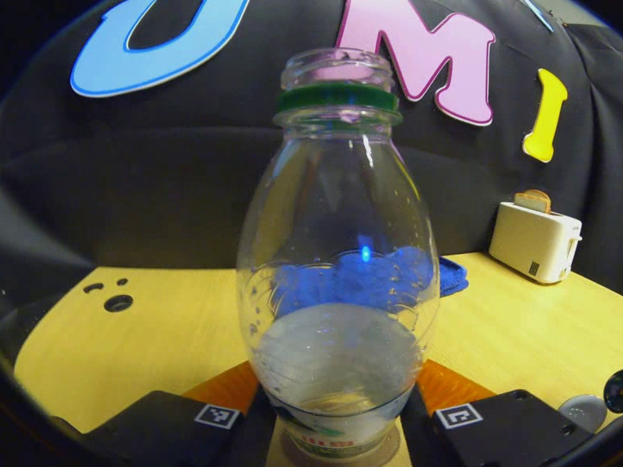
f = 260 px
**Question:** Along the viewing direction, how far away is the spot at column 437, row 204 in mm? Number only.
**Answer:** 503

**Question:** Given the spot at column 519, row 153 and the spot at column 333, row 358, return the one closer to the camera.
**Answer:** spot at column 333, row 358

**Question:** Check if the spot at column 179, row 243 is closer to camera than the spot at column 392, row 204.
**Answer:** no

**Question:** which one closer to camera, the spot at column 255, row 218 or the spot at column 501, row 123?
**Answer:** spot at column 255, row 218

